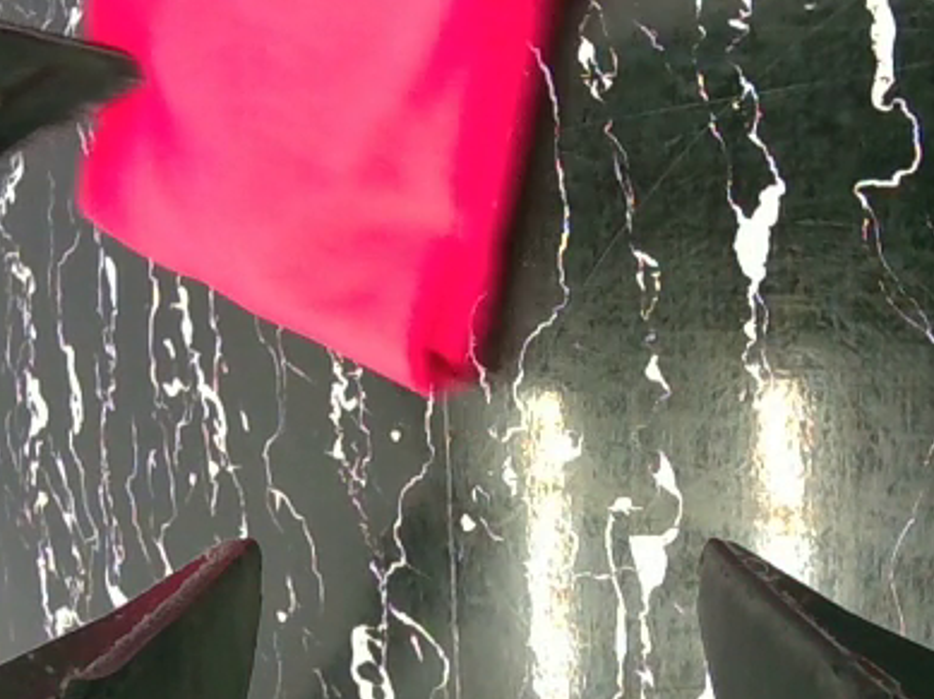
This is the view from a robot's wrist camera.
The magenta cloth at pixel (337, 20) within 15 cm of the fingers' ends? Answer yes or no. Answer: no
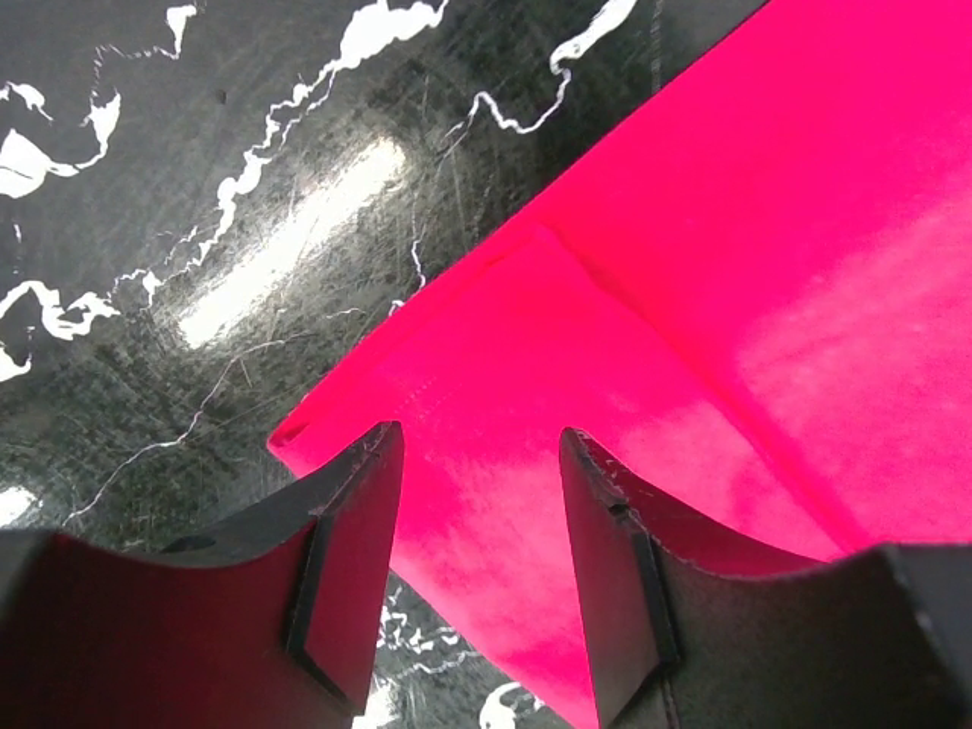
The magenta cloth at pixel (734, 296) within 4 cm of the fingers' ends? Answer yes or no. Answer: no
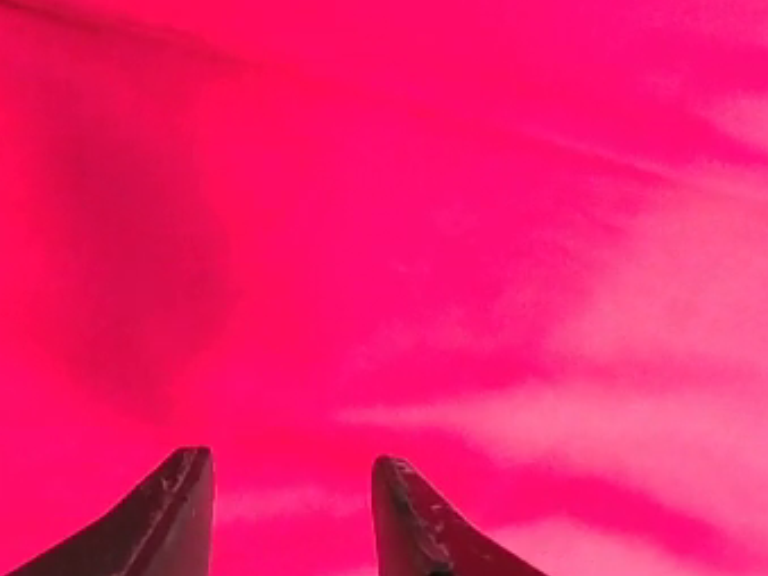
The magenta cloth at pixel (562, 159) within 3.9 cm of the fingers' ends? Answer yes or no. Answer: no
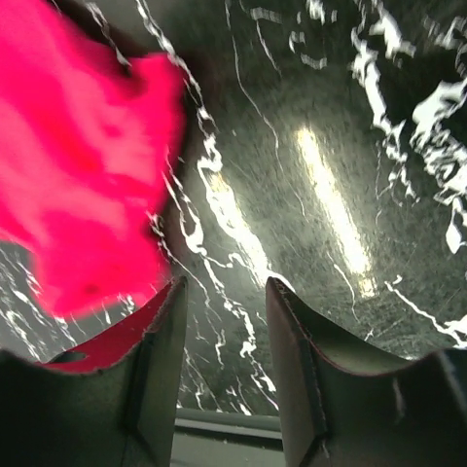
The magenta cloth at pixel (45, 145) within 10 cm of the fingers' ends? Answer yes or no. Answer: no
